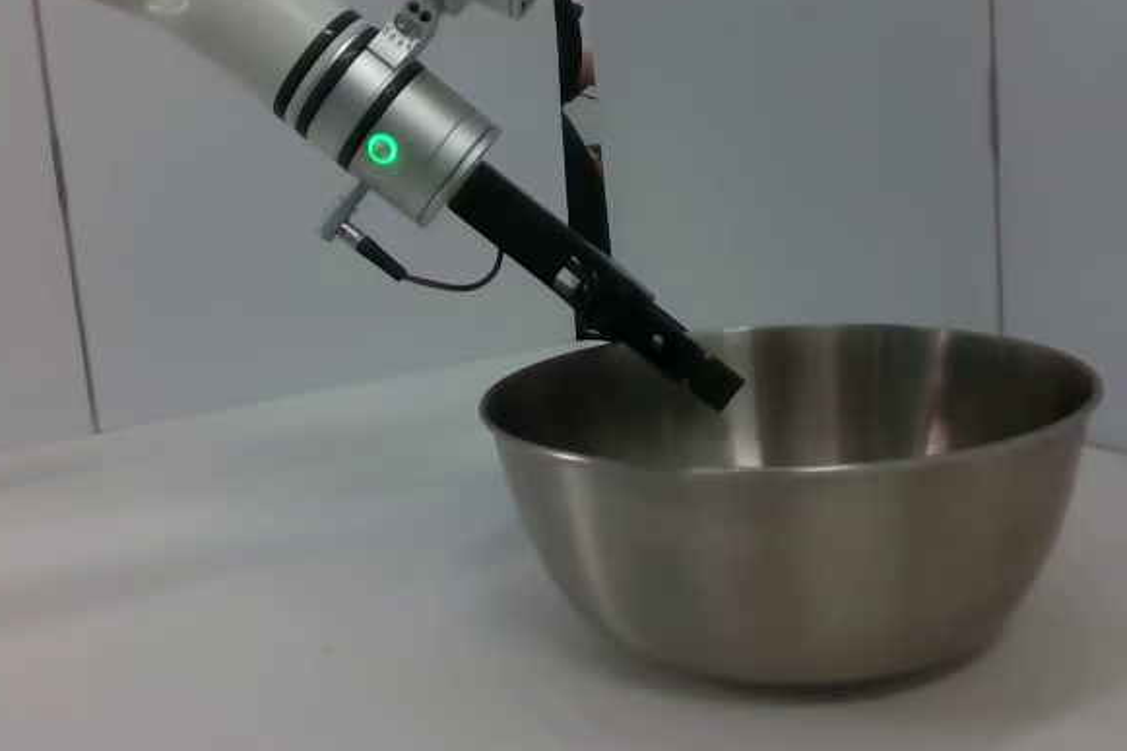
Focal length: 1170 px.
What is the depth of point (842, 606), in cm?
35.7
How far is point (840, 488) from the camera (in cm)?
33.9
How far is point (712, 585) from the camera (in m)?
0.36
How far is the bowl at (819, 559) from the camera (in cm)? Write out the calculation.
Real size ≈ 17.9 cm
Edge pixels: (516, 505), (1067, 505)
Size in pixels = 1067 - 516 = 551 px
Distance = focal length × real size / size in pixels = 1170 × 17.9 / 551 = 38.0 cm
